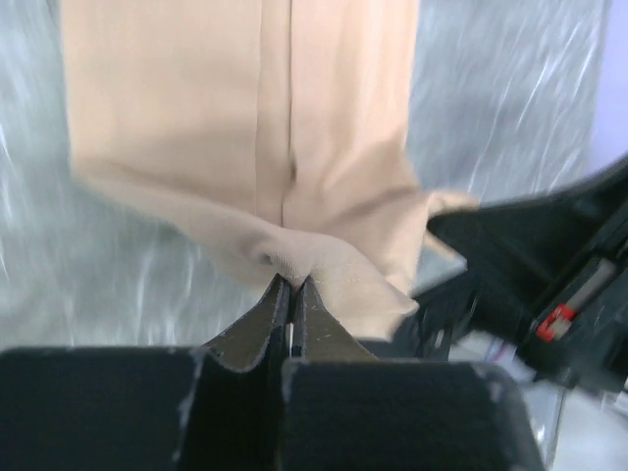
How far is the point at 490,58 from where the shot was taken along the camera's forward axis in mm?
357

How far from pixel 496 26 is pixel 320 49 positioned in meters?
0.202

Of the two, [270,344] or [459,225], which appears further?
[459,225]

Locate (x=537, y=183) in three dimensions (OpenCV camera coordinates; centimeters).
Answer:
(27.6, -6.8, 46.8)

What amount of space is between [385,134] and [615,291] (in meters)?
0.184

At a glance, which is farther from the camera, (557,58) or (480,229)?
(557,58)

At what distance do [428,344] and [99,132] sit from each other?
0.353 metres

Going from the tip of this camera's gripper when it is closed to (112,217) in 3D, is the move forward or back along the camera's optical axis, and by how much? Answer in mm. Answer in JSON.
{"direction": "forward", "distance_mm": 60}

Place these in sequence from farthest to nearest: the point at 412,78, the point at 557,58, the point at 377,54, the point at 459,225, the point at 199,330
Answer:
the point at 557,58, the point at 412,78, the point at 377,54, the point at 199,330, the point at 459,225

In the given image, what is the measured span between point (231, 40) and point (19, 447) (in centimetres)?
23.4

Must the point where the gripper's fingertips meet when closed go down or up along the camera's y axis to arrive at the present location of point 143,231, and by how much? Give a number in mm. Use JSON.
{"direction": "up", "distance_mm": 22}

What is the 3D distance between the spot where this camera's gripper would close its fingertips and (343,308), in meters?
0.029

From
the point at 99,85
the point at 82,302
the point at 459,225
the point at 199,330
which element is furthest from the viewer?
the point at 199,330

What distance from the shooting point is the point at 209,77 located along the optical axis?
8.66 inches

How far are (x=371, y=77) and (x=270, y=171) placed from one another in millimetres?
105

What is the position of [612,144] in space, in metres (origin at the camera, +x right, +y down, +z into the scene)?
(0.421, -0.131, 0.532)

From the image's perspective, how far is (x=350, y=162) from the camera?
11.29 inches

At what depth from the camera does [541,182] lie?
0.472 meters

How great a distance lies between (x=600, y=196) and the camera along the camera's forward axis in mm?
183

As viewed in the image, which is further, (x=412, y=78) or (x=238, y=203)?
(x=412, y=78)

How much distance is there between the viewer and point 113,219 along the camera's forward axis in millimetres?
210

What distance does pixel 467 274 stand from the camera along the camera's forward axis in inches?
16.56

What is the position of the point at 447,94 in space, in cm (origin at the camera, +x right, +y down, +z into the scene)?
(11.9, -12.7, 33.7)

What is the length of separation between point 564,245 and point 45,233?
0.269m

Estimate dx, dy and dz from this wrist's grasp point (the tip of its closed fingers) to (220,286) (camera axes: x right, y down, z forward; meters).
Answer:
(-0.056, 0.015, 0.109)

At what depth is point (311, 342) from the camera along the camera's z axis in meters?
0.082

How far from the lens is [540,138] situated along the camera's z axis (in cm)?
44.5
